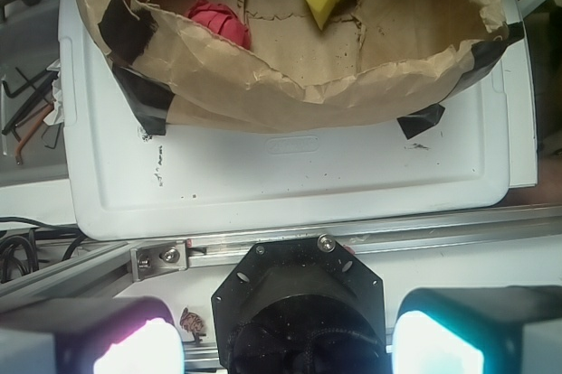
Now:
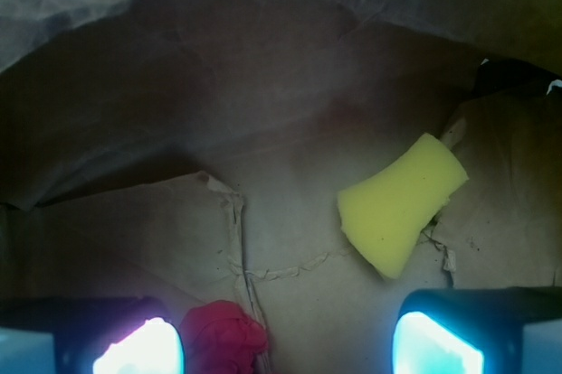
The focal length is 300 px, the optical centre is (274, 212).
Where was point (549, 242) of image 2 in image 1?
[430, 39]
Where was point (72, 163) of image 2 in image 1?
out of view
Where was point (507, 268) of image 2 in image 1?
[398, 49]
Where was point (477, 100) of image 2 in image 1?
out of view
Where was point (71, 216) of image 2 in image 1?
out of view
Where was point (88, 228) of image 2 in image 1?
out of view
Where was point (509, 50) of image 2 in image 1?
out of view
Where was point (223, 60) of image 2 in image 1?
out of view
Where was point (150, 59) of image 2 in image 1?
out of view
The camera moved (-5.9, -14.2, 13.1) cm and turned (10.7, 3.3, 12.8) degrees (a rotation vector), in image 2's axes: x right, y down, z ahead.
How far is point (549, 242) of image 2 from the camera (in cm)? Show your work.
Same point in image 1: (430, 39)
Lens distortion: too large to triangulate
Estimated depth ≈ 14.7 cm
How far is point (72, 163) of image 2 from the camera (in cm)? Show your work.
Same point in image 1: out of view, so can't triangulate
Estimated depth ≈ 12.1 cm
